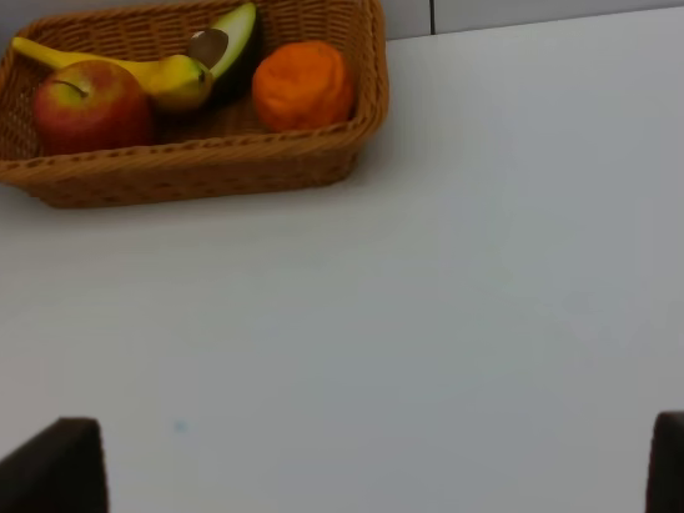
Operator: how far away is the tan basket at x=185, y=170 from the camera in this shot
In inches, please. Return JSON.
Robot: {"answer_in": 20.0}
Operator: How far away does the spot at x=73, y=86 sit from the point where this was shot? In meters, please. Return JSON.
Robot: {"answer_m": 0.512}
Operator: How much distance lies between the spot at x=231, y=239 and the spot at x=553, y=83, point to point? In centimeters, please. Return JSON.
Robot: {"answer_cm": 28.2}
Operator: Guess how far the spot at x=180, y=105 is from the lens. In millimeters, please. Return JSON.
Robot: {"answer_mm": 551}
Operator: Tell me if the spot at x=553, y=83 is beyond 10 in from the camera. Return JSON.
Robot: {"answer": true}
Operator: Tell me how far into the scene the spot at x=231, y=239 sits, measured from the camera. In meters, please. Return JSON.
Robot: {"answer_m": 0.523}
